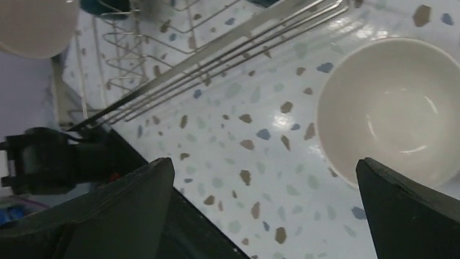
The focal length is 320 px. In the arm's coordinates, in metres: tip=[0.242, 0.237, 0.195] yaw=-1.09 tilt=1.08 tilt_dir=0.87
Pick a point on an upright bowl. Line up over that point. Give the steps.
Upright bowl: pixel (397, 112)
Going straight down, the gripper lands at: (380, 157)
Gap right in the image ≈ 0.016 m
Gap up in the image ≈ 0.040 m
Image right, in the arm's axes = (cos(yaw), sin(yaw)) = (cos(-1.09), sin(-1.09)) = (0.462, -0.887)
Image up, in the arm's axes = (-sin(yaw), cos(yaw)) = (0.887, 0.462)
Move = gap right × image right + gap up × image up = 0.016 × (0.462, -0.887) + 0.040 × (0.887, 0.462) = (0.043, 0.004) m
New position = tip + move = (0.242, 0.237) + (0.043, 0.004) = (0.285, 0.241) m
Distance to move = √(0.043² + 0.004²) = 0.043 m
Lined up before moving (within 0.02 m)? 0.043 ≥ 0.02, so no
